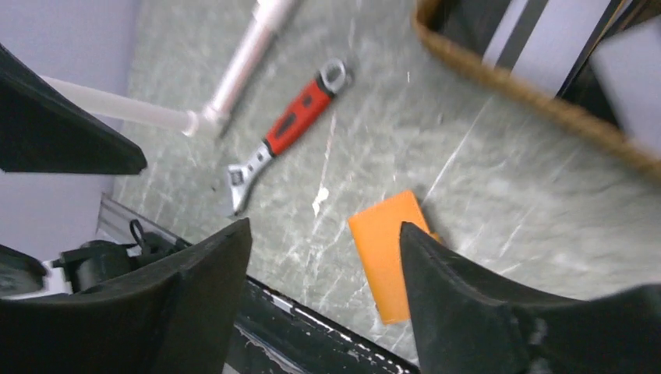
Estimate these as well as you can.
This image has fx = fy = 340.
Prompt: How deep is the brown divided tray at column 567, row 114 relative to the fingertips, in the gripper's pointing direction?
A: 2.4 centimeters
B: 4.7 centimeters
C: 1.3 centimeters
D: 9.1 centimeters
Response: D

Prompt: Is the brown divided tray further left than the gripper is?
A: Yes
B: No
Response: B

